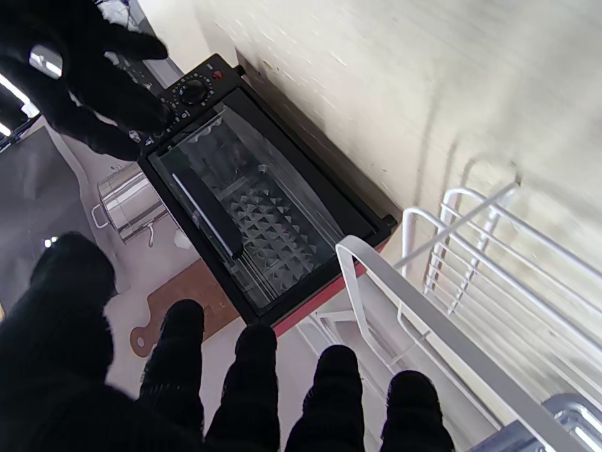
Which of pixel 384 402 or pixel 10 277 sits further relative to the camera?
pixel 10 277

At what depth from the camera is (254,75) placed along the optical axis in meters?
0.44

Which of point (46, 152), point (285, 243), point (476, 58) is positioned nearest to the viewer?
point (476, 58)

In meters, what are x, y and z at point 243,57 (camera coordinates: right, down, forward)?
(-0.075, -0.216, 0.437)

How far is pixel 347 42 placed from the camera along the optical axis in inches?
10.75

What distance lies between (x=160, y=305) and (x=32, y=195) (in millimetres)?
600

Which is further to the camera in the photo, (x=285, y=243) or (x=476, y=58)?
(x=285, y=243)

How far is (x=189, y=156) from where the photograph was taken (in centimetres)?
41.9

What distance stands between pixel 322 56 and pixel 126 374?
2.154 ft

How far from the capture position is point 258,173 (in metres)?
0.41

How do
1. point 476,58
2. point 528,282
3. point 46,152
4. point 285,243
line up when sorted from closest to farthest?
point 476,58, point 528,282, point 285,243, point 46,152

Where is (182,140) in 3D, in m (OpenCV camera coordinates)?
(-0.152, -0.110, 0.425)

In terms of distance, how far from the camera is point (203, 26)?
482 mm

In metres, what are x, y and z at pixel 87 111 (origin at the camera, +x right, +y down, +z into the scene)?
(-0.138, -0.074, 0.206)

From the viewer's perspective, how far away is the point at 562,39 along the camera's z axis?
0.15 metres

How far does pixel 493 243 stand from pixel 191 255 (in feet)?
1.82

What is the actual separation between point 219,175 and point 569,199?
0.32 m

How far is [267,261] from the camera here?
0.37m

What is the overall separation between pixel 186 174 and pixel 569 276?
36.6 cm

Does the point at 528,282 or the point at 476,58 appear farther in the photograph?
the point at 528,282

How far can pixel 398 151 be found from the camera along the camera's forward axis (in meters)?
0.31

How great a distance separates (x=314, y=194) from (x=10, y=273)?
0.88 metres

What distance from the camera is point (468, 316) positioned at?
398 mm
